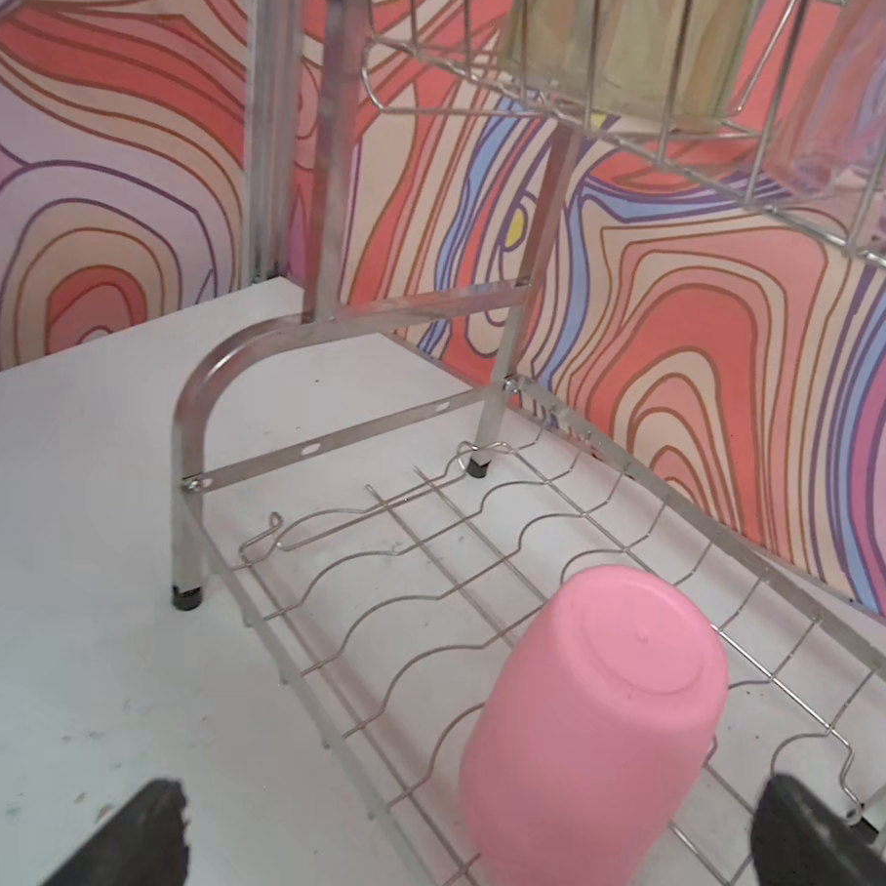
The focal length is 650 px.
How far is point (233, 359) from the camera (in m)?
0.30
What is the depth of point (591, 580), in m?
0.23
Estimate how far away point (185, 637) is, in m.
0.35
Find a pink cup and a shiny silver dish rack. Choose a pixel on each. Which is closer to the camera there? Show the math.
Pink cup: pixel (590, 740), depth: about 19.6 cm
Shiny silver dish rack: pixel (350, 633), depth: about 37.2 cm
Compare the depths: 19.6 < 37.2
Closer to the camera: pink cup
